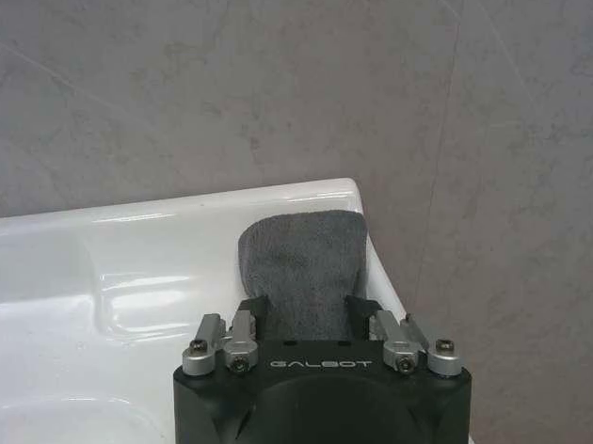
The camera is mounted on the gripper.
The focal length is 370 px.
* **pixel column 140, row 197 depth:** 30 centimetres
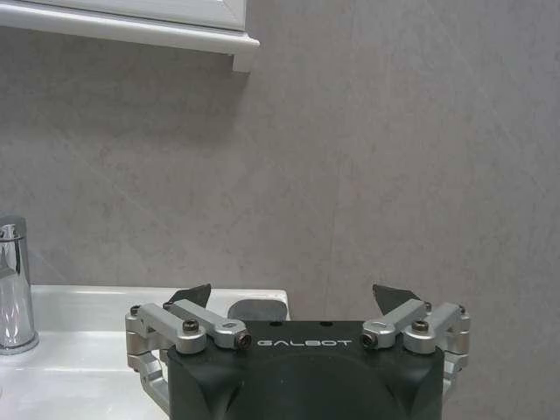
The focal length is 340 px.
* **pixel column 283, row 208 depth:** 58 centimetres
